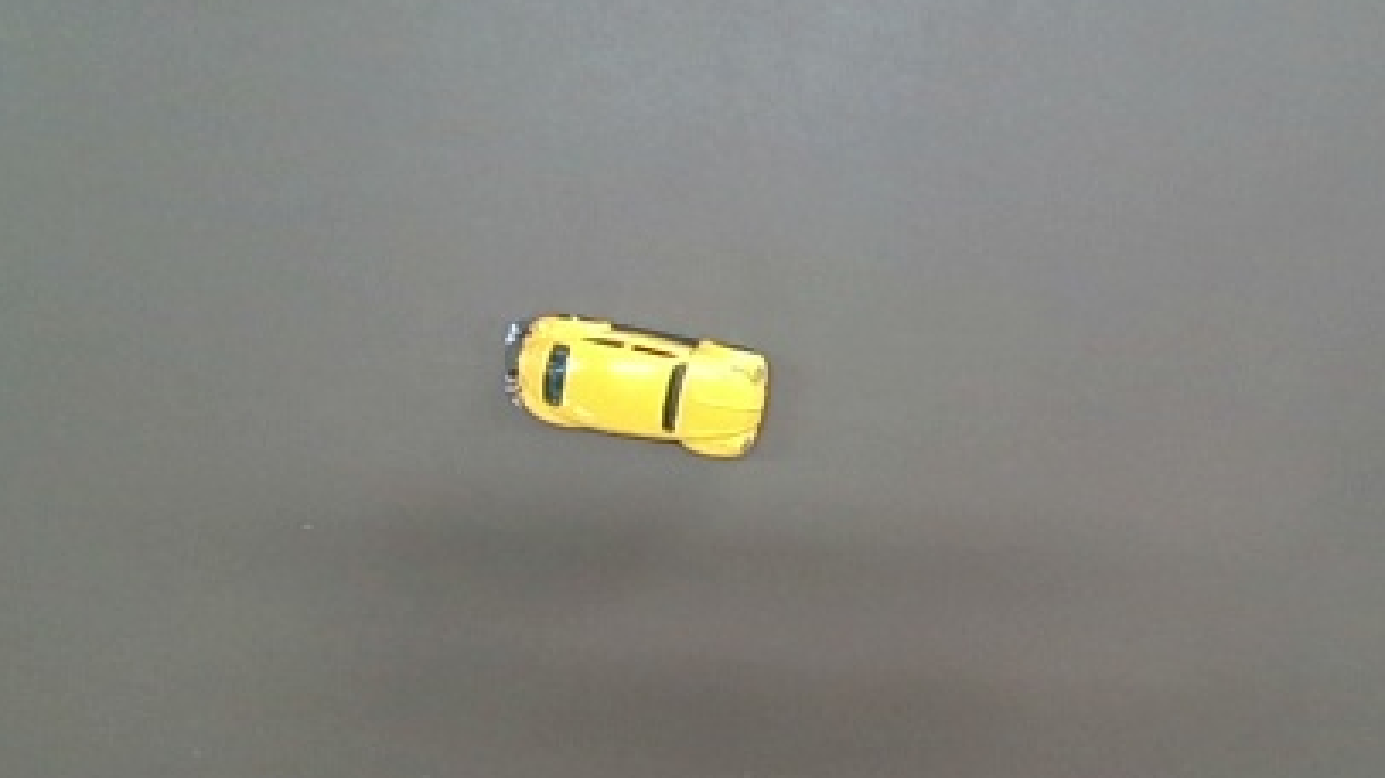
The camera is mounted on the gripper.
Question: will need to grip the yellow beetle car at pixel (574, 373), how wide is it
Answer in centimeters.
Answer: 4.6cm.

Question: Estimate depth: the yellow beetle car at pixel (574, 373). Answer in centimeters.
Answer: 54.5cm.

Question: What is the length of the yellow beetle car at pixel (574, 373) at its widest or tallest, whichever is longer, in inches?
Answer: 4.4in.

